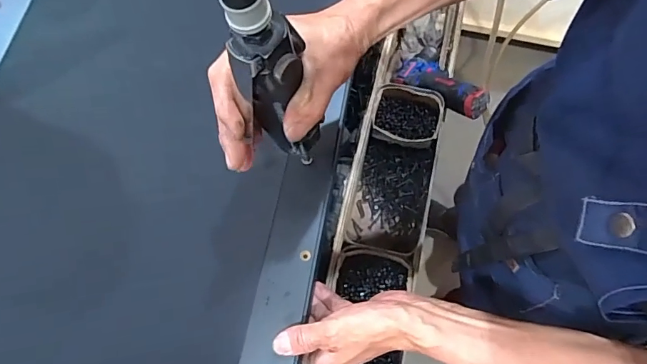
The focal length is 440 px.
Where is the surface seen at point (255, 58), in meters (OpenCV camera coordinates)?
(-0.041, -0.075, 0.269)

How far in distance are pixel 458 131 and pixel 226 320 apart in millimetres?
966

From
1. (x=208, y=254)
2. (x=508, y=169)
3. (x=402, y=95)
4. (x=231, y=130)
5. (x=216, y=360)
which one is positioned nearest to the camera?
(x=231, y=130)

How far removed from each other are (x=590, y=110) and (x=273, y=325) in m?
0.33

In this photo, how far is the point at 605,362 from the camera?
0.34 metres

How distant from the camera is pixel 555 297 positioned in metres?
0.43

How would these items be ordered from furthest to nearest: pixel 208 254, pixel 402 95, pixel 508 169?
pixel 402 95
pixel 208 254
pixel 508 169

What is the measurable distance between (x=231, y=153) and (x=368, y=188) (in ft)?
1.71

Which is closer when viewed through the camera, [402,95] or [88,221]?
[88,221]

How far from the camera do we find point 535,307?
0.48 m

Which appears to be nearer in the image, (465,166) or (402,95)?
(402,95)

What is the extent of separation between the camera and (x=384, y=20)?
36.3 centimetres

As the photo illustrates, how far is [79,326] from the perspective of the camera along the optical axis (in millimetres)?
505

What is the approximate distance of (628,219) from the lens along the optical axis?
0.25 meters

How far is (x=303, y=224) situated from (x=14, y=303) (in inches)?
13.22

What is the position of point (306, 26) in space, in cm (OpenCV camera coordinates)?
(-1.3, -11.7, 33.1)

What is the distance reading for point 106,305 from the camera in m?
0.52

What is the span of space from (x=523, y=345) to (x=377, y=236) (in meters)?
0.45

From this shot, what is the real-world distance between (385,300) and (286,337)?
10.3cm

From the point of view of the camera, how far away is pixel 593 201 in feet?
0.89

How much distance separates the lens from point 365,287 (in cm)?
72.9

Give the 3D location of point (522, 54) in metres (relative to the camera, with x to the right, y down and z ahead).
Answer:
(0.711, -0.455, 1.582)

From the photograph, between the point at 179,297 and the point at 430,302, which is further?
the point at 179,297
